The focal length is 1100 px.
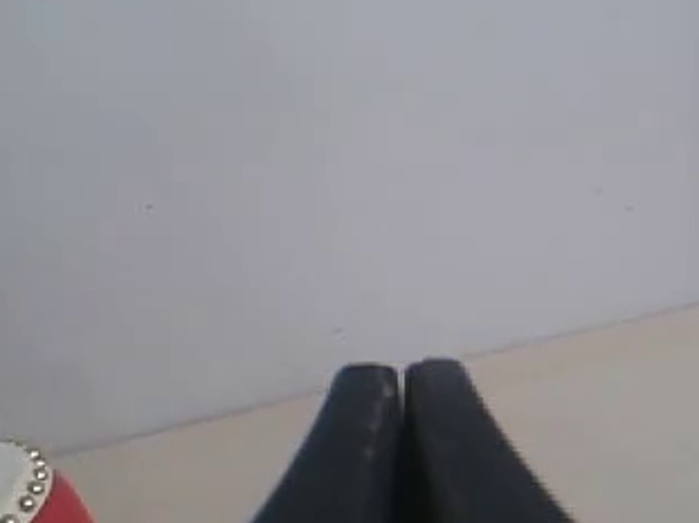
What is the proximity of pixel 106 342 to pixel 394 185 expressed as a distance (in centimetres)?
22.4

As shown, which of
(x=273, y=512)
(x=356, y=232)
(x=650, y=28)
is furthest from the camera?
(x=356, y=232)

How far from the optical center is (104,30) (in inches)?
25.77

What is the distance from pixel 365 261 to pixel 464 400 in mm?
620

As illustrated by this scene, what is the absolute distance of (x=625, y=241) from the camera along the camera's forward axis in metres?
0.718

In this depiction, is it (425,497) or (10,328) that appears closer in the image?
(425,497)

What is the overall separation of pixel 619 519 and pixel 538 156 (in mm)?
225

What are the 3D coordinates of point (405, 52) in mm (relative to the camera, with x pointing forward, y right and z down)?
(658, 34, -126)

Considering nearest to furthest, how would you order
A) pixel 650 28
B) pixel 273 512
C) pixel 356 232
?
1. pixel 273 512
2. pixel 650 28
3. pixel 356 232

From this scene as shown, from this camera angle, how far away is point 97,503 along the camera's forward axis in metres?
0.736

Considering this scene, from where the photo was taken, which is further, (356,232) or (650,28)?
(356,232)

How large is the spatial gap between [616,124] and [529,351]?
0.164 m

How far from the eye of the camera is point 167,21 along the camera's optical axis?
0.651m

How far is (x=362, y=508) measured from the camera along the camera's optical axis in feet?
0.294

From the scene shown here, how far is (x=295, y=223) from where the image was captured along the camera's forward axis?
715 mm

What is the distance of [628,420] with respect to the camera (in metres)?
0.649

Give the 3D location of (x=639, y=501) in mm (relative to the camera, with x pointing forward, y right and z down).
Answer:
(589, 150, 123)

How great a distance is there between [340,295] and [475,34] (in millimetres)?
198

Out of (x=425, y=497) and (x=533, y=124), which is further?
(x=533, y=124)

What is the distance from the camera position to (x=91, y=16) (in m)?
0.651

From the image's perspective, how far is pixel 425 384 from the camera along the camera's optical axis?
0.112m

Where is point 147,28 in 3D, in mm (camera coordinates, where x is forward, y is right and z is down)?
(654, -121, -139)

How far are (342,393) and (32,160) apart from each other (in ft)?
2.046
